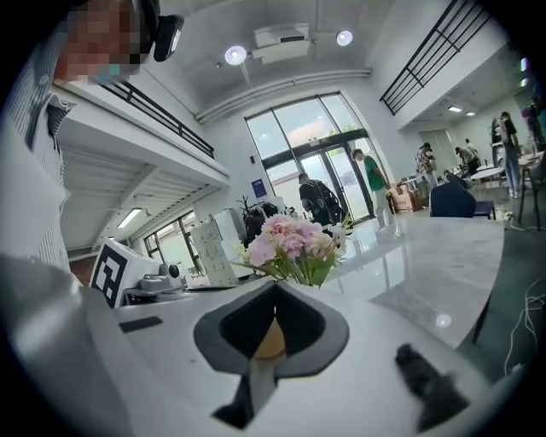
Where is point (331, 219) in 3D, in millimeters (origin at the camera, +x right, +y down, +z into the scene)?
(820, 28, 1799)

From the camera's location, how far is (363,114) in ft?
9.943

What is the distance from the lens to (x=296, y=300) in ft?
0.349

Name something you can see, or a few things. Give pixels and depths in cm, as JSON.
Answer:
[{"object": "flowers", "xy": [293, 242], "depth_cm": 17.0}]

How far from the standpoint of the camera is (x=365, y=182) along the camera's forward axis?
11.132 feet

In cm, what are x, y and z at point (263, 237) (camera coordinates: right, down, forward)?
(-1.8, 2.9, 18.6)

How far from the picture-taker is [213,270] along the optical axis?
124.43 inches

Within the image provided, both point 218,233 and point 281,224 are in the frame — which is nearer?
point 281,224

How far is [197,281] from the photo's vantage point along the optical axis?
353.1 centimetres

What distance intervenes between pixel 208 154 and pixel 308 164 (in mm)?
2896

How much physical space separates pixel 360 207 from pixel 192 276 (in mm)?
5977

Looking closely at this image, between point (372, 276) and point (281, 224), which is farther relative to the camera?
point (372, 276)

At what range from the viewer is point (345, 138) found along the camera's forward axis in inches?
132.24

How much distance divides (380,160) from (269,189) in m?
3.740

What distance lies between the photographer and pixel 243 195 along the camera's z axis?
11.336ft

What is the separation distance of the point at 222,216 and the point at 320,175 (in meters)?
2.915

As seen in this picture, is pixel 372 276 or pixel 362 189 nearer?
pixel 372 276

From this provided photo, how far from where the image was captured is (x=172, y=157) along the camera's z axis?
4.975 feet
